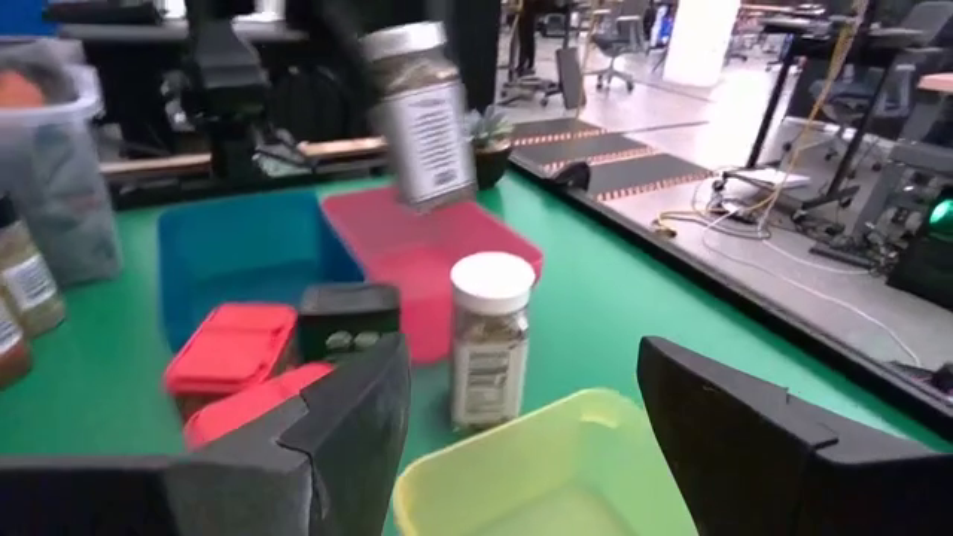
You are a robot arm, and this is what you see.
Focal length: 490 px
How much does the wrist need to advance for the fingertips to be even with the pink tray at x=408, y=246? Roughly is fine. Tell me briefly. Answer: 15 in or so.
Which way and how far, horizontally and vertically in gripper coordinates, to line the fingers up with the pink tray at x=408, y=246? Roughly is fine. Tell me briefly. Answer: You'd move 3 in to the left and 4 in down.
